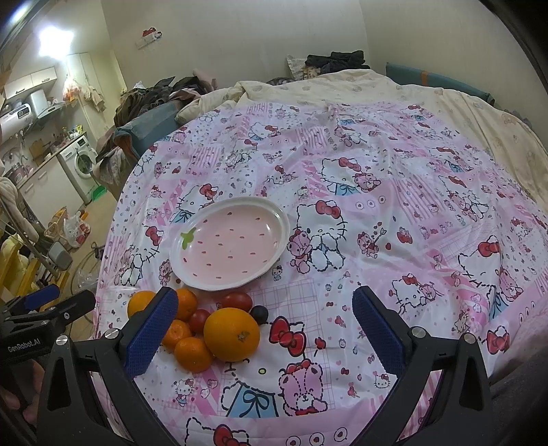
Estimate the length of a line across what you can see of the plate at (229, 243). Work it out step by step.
Actual size: about 19.5 cm
Edge pixels: (170, 261), (289, 226)
Size in pixels = sqrt((289 - 170)^2 + (261 - 226)^2) = 124 px
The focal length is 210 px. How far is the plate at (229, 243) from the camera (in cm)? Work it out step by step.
Distance from the camera = focal length * actual size / size in pixels = 210 * 19.5 / 124 = 33.0 cm
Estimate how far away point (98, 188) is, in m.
2.112
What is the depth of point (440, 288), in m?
0.197
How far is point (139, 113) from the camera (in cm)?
72.0
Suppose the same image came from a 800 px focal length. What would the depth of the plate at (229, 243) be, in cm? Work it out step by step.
Distance from the camera = focal length * actual size / size in pixels = 800 * 19.5 / 124 = 125.8 cm
